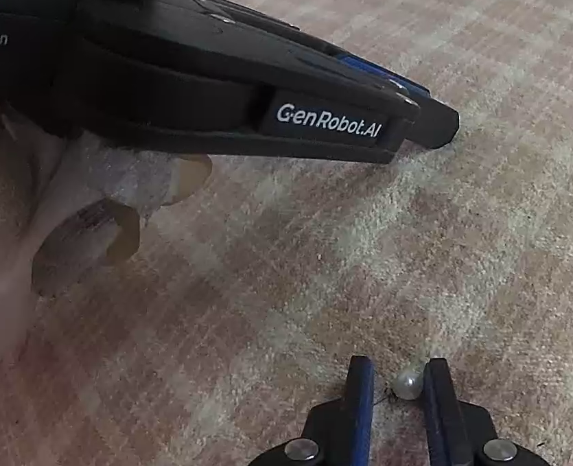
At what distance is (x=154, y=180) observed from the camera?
10.5 centimetres

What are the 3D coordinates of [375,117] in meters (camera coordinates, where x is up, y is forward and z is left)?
(0.026, 0.090, -0.019)

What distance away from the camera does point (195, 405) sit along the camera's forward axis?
138 mm

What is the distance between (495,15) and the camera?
20.1 centimetres

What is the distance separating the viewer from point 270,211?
17.0cm

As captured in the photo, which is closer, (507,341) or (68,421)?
(507,341)

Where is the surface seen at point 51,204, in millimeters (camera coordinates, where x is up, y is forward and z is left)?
(7, 92, 59)

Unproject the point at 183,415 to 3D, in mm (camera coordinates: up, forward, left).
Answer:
(-63, 137, 39)

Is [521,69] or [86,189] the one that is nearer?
[86,189]

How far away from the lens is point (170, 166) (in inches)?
4.25

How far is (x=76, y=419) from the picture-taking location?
0.152m

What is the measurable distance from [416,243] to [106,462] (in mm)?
145

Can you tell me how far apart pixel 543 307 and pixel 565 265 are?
1.8 centimetres

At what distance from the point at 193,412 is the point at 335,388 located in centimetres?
5.2

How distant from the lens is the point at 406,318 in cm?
12.7

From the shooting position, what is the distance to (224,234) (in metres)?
0.172

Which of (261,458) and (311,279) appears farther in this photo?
(311,279)

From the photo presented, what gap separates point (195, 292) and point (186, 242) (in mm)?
25

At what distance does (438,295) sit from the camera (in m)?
0.127

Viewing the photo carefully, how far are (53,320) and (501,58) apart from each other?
256 millimetres

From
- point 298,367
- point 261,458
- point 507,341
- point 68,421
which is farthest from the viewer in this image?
point 68,421

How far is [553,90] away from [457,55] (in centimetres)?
5.3

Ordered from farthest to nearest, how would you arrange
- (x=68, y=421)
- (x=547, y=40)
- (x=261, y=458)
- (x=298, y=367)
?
1. (x=547, y=40)
2. (x=68, y=421)
3. (x=298, y=367)
4. (x=261, y=458)
